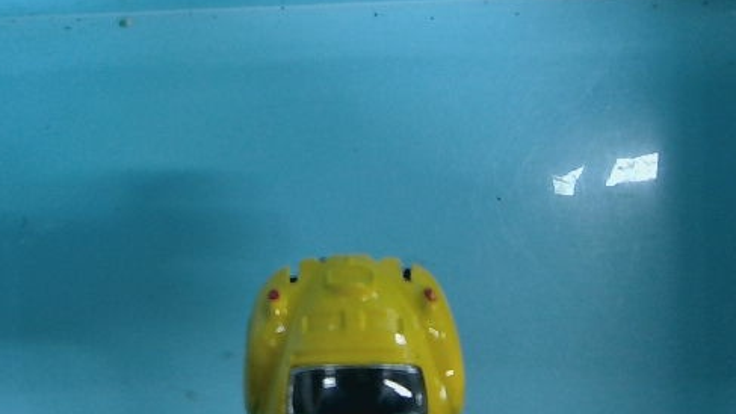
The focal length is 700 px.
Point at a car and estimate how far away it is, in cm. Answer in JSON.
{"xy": [355, 366], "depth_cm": 12.5}
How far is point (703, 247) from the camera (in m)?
0.234
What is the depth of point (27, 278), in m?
0.232
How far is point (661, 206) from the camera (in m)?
0.233
